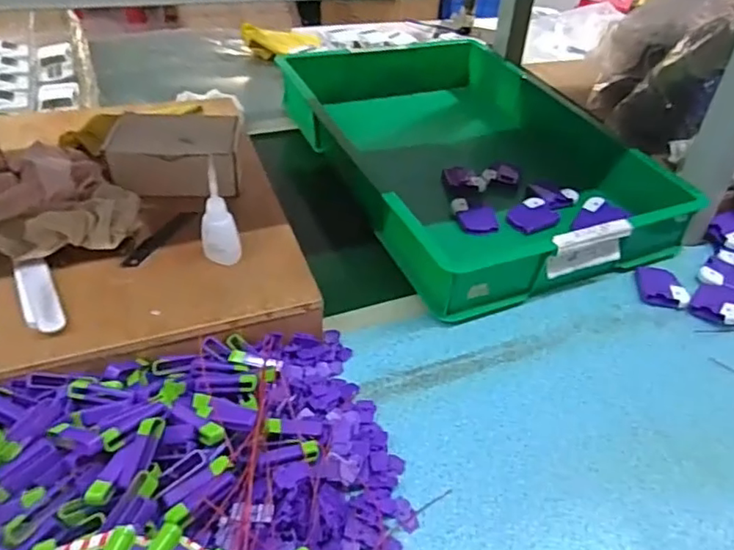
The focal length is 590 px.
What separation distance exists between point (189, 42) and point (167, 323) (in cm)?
75.8

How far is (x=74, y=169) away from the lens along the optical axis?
63.3cm

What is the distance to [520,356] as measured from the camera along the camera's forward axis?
1.847 feet

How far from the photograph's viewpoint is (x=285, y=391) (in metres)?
0.494

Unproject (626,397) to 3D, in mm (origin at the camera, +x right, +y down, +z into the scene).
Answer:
(243, 115, 528)

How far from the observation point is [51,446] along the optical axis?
414mm

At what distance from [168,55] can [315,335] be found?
747 millimetres

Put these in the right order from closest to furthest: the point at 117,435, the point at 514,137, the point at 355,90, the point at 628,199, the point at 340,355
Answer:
the point at 117,435
the point at 340,355
the point at 628,199
the point at 514,137
the point at 355,90

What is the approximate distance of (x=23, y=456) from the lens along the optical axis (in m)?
0.406

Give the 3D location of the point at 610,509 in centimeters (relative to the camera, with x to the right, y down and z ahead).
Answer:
(19.4, 18.8, 45.2)

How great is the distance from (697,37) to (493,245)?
379mm

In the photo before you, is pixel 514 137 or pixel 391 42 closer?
pixel 514 137

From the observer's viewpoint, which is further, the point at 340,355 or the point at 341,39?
the point at 341,39

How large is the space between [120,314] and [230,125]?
247 millimetres

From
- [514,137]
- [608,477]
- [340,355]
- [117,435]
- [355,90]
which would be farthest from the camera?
[355,90]

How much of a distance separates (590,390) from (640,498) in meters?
0.105

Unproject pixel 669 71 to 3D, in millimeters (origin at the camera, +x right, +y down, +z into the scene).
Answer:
(393, -266, 723)

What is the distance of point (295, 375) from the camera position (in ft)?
1.693

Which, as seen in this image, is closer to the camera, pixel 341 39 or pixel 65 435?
pixel 65 435

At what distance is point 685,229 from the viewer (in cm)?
67.7

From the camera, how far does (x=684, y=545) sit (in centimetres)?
42.9

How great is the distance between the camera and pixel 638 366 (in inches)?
21.81

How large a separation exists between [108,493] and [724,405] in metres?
0.513
